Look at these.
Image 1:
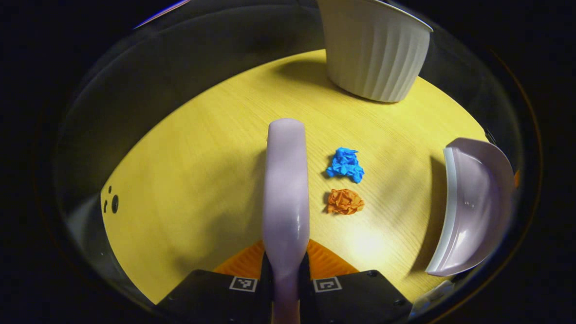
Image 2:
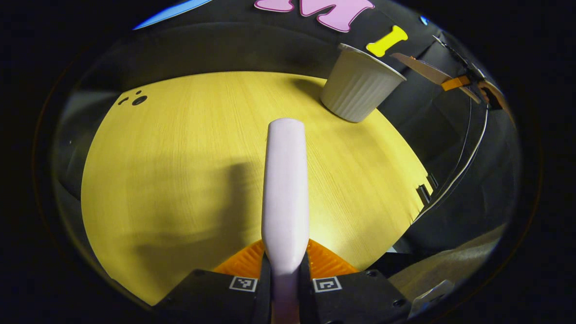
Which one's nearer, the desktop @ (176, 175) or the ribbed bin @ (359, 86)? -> the desktop
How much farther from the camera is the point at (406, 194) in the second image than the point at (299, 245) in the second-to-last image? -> 25.3 centimetres
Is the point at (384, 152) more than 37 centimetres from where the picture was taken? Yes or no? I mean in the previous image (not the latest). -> no
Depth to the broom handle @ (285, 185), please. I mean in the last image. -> ~11.9 centimetres
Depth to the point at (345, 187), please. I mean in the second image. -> ~29.2 centimetres
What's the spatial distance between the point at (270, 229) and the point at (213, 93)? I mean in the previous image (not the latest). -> ~31.5 centimetres
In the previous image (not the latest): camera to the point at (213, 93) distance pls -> ~27.4 centimetres
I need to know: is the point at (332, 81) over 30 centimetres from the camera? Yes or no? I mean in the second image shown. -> yes
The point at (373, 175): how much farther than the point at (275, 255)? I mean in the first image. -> ~8.2 centimetres
